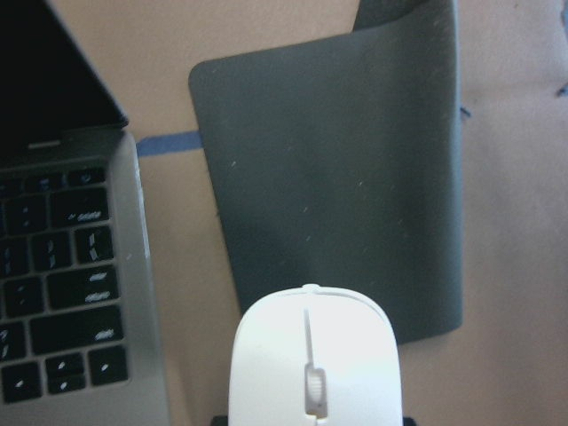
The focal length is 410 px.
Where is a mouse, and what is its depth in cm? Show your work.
Pixel: (314, 361)
Edges: (232, 355), (398, 355)
Size in pixels = 398 - 232 = 166 px
Actual size ≈ 5.3 cm
Distance = focal length × actual size / size in pixels = 410 × 5.3 / 166 = 13.1 cm
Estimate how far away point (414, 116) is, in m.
0.228
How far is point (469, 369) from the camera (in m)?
0.220
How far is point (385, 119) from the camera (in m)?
0.226
